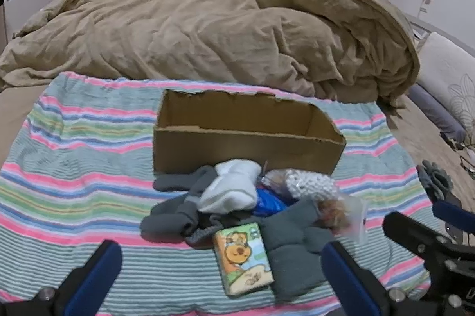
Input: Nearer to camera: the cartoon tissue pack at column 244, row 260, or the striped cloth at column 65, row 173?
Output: The cartoon tissue pack.
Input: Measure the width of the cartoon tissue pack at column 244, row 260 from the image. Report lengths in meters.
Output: 0.048 m.
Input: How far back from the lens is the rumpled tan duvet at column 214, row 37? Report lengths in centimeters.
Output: 47.1 cm.
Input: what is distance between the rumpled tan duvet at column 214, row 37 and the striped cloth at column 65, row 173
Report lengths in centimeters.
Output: 40.9 cm.
